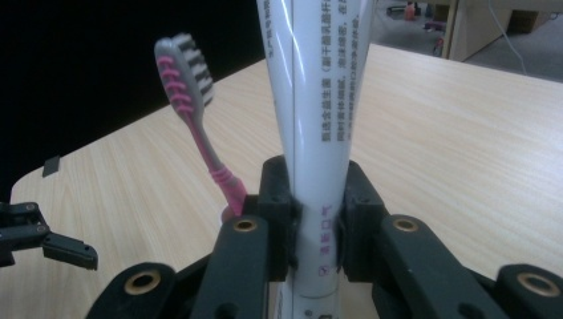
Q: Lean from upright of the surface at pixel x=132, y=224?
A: Approx. 90°.
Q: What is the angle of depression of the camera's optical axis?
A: Approx. 41°.
